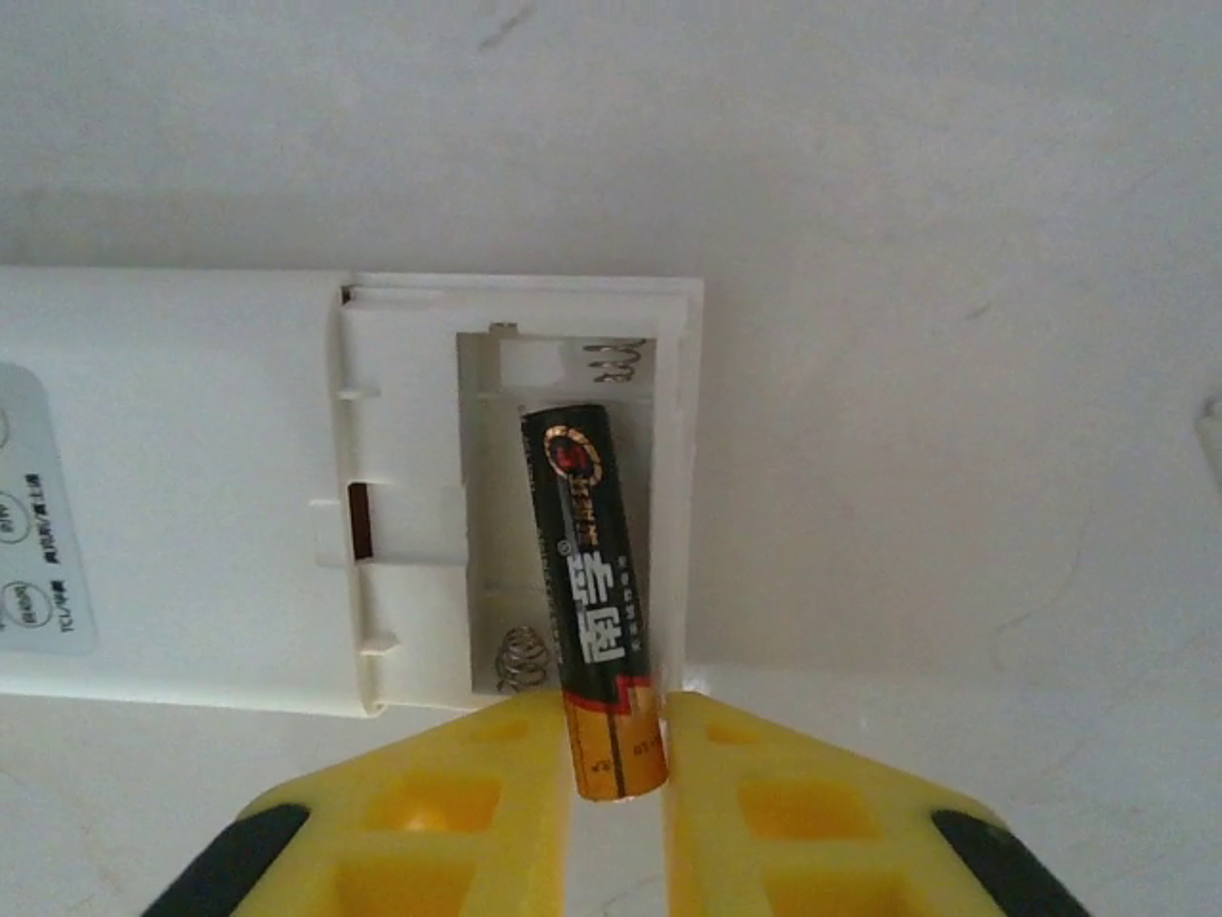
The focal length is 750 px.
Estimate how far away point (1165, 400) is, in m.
0.09
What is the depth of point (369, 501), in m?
0.09
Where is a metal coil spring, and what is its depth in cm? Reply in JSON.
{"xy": [524, 658], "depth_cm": 9.3}
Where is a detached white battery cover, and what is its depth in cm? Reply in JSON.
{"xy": [264, 497], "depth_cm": 8.2}
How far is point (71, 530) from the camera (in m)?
0.09
